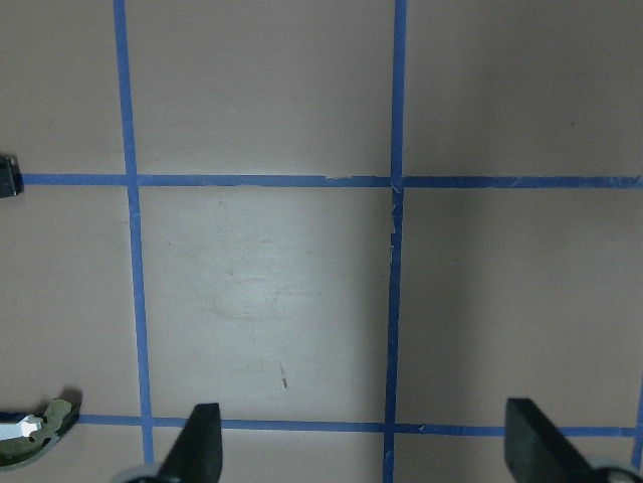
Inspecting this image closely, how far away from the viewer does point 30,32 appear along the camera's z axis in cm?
40.5

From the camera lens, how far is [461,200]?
418mm

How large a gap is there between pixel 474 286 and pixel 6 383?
1.546ft

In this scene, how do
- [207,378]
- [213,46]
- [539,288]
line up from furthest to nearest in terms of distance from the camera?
[207,378]
[539,288]
[213,46]

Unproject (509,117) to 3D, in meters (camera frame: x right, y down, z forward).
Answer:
(0.161, -0.109, 0.403)

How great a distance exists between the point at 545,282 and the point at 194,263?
325 mm

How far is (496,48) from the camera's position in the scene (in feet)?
1.29

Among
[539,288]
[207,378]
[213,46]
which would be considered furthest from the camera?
[207,378]

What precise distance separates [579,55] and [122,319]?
475 mm

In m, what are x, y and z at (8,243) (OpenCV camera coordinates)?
(-0.299, 0.000, 0.440)

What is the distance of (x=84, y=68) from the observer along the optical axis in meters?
0.41

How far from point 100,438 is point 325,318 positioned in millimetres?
263

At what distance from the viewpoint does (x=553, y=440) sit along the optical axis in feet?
0.39

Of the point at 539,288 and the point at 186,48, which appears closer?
the point at 186,48

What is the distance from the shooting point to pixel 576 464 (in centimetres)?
11.0

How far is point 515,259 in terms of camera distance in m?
0.42

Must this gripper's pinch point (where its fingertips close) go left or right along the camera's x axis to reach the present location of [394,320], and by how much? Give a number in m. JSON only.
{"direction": "right", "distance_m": 0.054}

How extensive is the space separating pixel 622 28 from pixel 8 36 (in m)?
0.53

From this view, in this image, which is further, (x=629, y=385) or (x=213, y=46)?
(x=629, y=385)

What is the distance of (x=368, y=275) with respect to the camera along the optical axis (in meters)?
0.43

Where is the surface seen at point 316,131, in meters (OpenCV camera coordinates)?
(-0.006, -0.099, 0.412)

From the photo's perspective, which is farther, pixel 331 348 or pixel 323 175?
pixel 331 348

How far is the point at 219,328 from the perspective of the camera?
0.45 metres

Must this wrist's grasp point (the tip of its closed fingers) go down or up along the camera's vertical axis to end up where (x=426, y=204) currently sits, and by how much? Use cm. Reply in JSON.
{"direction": "up", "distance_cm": 9.2}

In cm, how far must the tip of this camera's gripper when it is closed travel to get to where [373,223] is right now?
27.6

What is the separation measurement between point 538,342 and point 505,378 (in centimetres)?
4.6

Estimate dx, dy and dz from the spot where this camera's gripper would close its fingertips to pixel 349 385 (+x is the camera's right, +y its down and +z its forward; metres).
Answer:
(0.012, 0.081, 0.293)
